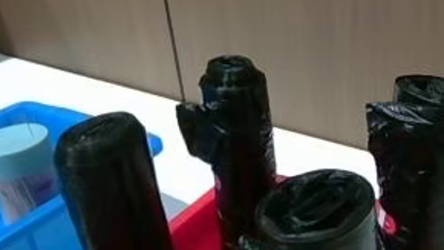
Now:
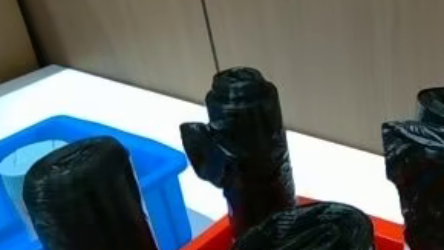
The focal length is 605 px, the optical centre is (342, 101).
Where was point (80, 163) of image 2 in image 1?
[106, 134]
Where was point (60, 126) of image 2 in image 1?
[27, 111]
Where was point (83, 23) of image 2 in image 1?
[32, 12]
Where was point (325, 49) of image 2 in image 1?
[285, 43]
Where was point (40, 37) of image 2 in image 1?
out of view
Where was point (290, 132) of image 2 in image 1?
hidden
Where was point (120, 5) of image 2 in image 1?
out of view
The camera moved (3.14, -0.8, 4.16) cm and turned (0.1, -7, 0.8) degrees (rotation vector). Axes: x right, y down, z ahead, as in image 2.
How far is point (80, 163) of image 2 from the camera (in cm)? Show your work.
Same point in image 1: (106, 134)
Lens distortion: small
With the camera's turn undone = (106, 134) rotated by (-0.1, 7, -0.8) degrees = (188, 136)
Disparity in x = 188 - 80 = 108 px
Pixels from centre = 188 - 342 = -154 px
Depth = (focal length * move right - pixels from centre * move ahead) / disparity = (605 * 3.14 - (-154) * 4.16) / 108 = (1899.7 - (-640.64)) / 108 = 2540.34 / 108 = 23.5 cm
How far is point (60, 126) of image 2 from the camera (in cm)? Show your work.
Same point in image 1: (27, 111)
Lens distortion: small
With the camera's turn undone = (27, 111) rotated by (-0.1, 7, -0.8) degrees = (116, 115)
Disparity in x = 116 - 60 = 56 px
Pixels from centre = 116 - 342 = -226 px
Depth = (focal length * move right - pixels from centre * move ahead) / disparity = (605 * 3.14 - (-226) * 4.16) / 56 = (1899.7 - (-940.16)) / 56 = 2839.86 / 56 = 50.7 cm
